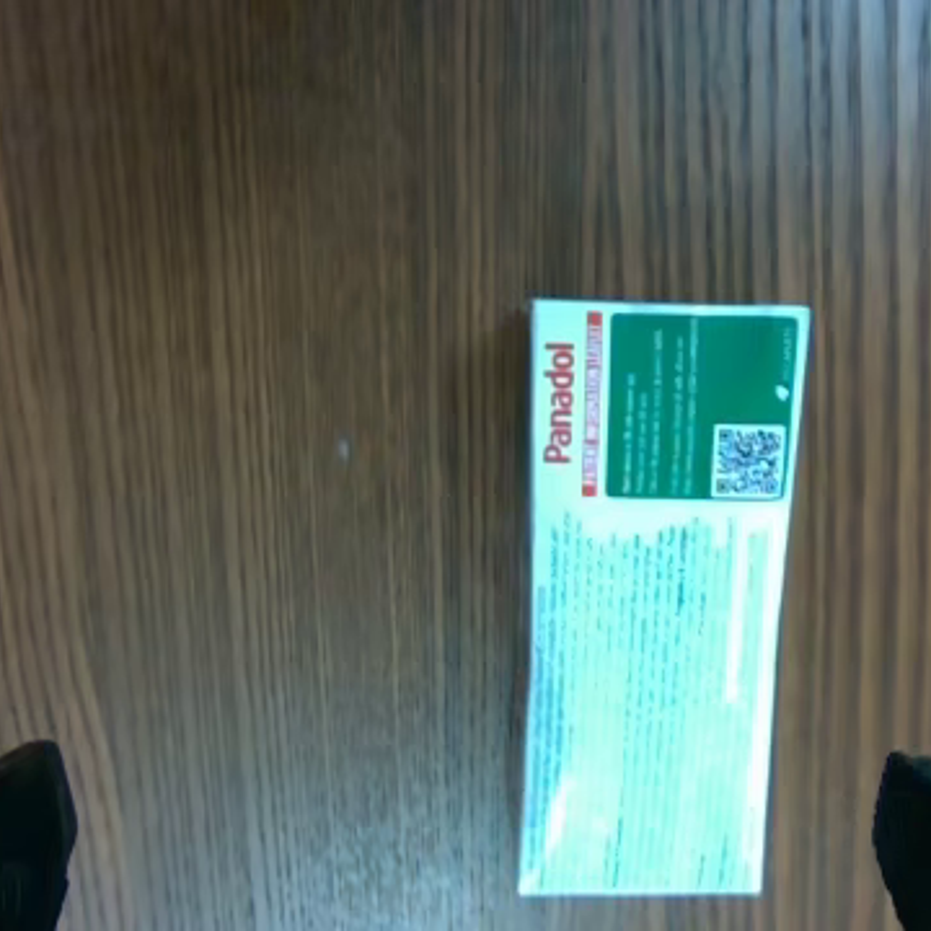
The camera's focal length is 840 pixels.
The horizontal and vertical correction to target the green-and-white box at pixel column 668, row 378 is 3 centimeters right and 2 centimeters up.
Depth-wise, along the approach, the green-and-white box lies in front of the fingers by 7 centimeters.
